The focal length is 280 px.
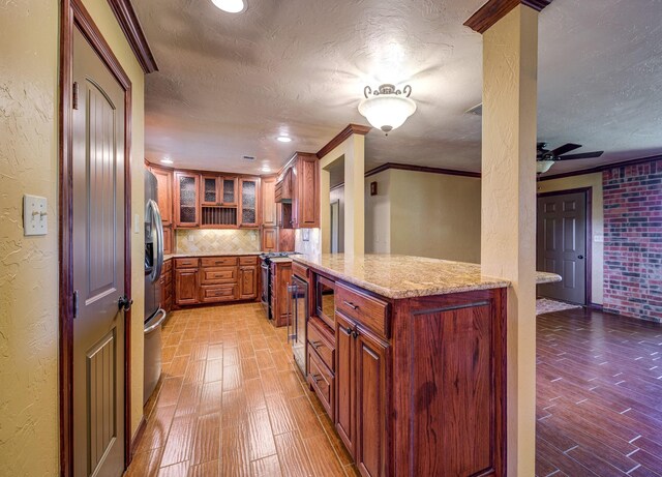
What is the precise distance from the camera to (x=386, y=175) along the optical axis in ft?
15.6

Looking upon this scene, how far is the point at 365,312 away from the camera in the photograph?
1.31m

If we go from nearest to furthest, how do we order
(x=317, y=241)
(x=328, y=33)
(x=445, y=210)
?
(x=328, y=33) < (x=317, y=241) < (x=445, y=210)

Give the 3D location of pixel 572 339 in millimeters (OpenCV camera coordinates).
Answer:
(2880, 1209, 3375)

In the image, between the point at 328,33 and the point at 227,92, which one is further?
the point at 227,92

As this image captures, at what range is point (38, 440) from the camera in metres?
0.85

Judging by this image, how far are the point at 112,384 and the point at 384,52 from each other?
2.35m

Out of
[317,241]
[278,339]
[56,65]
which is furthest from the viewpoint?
[317,241]

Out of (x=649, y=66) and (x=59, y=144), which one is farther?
(x=649, y=66)

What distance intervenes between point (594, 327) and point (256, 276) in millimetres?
5088

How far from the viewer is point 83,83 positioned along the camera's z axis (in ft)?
3.66

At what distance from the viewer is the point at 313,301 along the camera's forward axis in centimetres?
219

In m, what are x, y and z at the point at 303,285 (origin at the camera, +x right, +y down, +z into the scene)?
(-0.22, 0.38, 2.28)

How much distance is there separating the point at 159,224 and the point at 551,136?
4288 millimetres

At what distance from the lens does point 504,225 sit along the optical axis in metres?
1.37

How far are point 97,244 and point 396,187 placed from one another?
162 inches

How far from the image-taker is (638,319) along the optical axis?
4.25 m

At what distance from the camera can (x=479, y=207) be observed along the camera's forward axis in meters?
5.30

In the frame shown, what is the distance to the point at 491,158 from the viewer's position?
1.44 metres

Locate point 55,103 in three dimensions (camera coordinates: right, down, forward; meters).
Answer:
(-0.92, -0.45, 0.94)

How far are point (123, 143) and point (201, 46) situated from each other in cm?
75

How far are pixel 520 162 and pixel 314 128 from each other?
2.17m

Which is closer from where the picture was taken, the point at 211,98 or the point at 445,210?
the point at 211,98
